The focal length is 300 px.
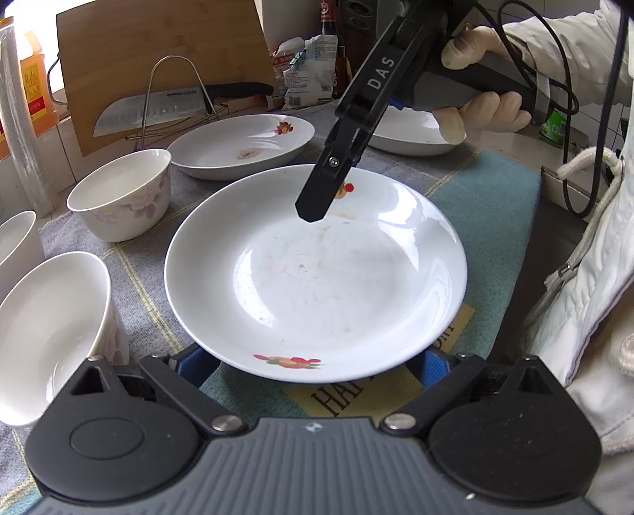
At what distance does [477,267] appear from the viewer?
0.668 feet

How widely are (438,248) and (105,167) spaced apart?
1.037 feet

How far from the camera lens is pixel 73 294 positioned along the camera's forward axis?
5.49 inches

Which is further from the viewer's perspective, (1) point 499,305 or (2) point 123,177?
(2) point 123,177

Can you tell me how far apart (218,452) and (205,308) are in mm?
108

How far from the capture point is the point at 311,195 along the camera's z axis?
15.4 centimetres

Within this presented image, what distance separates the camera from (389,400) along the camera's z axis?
137 mm

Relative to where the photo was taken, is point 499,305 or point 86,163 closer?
point 499,305

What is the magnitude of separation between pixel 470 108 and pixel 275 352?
195 mm

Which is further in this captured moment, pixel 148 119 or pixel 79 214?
pixel 148 119

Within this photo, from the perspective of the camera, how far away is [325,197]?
0.499 ft

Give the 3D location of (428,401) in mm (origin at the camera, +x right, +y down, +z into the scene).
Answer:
(30, 36, 68)

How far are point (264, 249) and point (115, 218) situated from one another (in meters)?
0.127

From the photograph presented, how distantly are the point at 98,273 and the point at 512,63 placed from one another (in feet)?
1.006

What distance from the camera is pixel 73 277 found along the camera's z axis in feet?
0.449

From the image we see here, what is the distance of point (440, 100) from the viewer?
0.160 metres

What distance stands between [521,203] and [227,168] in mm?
325

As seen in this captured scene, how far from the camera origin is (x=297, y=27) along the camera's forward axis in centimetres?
50.6

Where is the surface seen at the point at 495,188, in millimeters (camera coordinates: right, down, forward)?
(217, -94, 298)

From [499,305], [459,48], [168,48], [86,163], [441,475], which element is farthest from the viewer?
[86,163]

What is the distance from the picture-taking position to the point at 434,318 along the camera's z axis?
0.133m

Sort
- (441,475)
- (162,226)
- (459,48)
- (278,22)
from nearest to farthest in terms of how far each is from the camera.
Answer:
(441,475), (459,48), (162,226), (278,22)

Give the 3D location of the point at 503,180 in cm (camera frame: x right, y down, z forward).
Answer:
(24.8, -11.3, 31.7)
